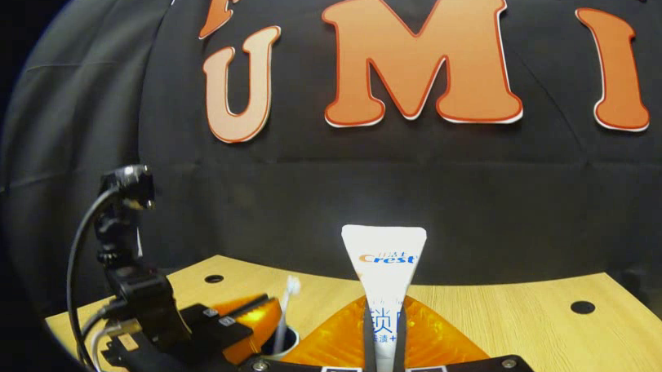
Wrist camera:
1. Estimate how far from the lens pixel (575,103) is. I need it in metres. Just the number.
0.279
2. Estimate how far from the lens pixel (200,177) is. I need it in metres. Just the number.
0.751
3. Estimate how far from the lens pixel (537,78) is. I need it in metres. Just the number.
0.303
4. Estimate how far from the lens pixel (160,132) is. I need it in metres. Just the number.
0.731
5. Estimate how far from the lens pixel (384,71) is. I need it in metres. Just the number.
0.422
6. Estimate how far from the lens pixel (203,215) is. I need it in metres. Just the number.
0.783
